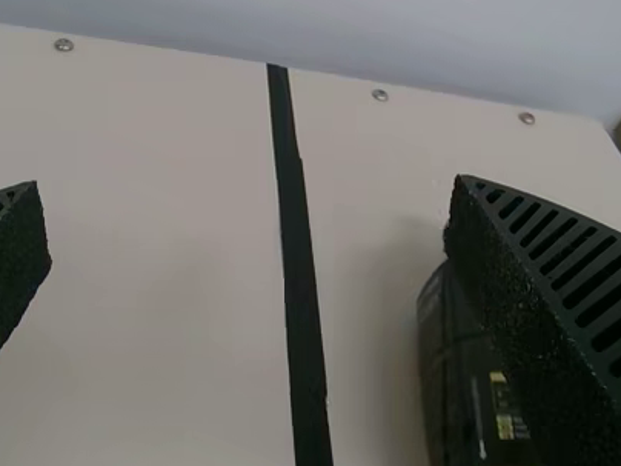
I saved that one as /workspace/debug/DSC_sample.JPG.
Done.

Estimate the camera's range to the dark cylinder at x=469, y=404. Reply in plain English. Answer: Around 26 centimeters.
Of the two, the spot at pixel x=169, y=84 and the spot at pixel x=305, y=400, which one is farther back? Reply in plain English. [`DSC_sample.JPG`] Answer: The spot at pixel x=169, y=84 is further.
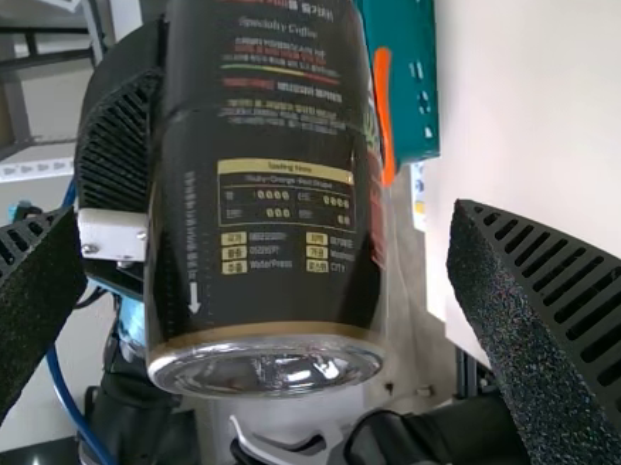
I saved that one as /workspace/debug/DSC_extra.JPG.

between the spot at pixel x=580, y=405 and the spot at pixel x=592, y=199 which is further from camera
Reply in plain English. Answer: My answer is the spot at pixel x=592, y=199.
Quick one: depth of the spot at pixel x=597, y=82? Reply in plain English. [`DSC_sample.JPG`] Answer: 60 centimeters from the camera.
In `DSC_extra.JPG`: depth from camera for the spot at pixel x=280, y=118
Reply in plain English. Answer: Depth: 13 centimeters.
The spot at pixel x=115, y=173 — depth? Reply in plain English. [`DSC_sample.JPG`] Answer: Maybe 38 centimeters.
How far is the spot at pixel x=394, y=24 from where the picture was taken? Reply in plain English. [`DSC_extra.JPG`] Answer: Estimated at 53 centimeters.
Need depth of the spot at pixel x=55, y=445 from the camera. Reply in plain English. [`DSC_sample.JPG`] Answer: The depth is 27 centimeters.
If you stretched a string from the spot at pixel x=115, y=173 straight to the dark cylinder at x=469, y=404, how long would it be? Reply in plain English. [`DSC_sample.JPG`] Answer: I get 25 centimeters.
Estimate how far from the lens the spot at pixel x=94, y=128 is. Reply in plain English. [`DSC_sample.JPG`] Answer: I'd estimate 40 centimeters.
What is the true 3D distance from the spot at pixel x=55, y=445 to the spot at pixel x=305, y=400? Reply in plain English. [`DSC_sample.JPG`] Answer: About 12 centimeters apart.
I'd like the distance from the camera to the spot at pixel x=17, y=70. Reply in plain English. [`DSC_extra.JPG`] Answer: Depth: 123 centimeters.
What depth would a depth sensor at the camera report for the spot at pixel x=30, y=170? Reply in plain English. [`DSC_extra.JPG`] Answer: Looks like 108 centimeters.
